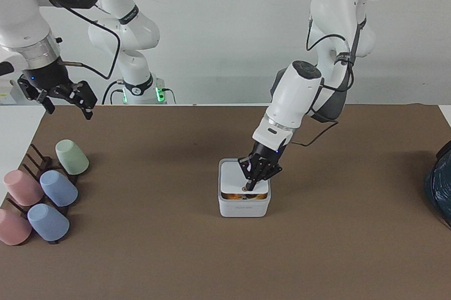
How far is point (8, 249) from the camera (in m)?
0.875
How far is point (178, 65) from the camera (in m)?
1.826
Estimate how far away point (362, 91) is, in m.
2.053
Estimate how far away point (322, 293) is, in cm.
82.8
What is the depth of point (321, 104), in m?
0.733
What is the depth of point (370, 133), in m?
1.167
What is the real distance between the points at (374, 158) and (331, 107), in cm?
47.2
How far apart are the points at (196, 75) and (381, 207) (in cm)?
134.9
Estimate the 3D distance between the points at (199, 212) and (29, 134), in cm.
71.7
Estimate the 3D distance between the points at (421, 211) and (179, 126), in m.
0.882
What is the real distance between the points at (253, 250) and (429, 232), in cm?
54.8
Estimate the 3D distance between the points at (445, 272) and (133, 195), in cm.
95.6
